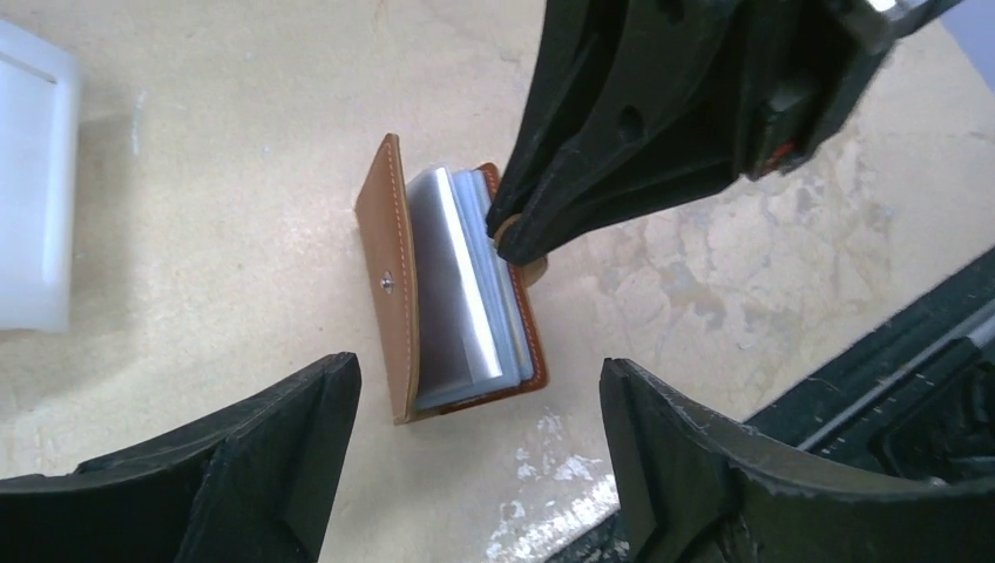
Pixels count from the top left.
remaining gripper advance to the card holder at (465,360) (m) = 0.029
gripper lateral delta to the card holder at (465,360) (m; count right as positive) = -0.008
